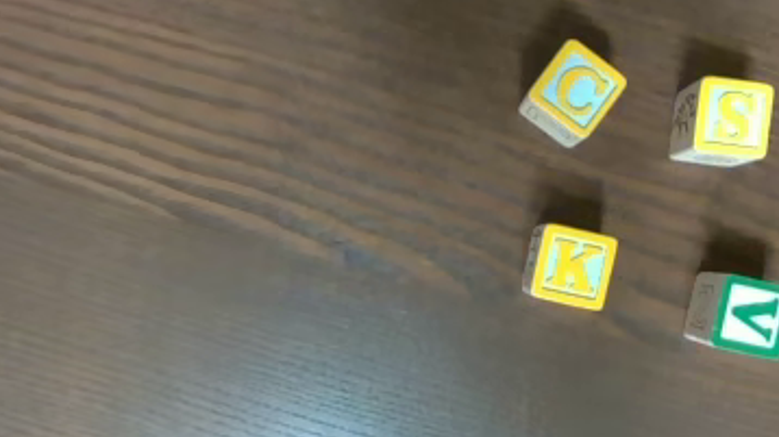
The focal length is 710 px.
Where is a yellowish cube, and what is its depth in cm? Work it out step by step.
Location: (571, 264)
Edges: (530, 256), (610, 276)
Size in the image = √((610 - 530)² + (276 - 256)²) = 82 px
Actual size ≈ 3.3 cm
Distance = focal length · actual size / size in the image = 710 · 3.3 / 82 = 28.6 cm
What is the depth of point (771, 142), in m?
0.314
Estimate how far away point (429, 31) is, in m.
0.311
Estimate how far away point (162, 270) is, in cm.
31.6
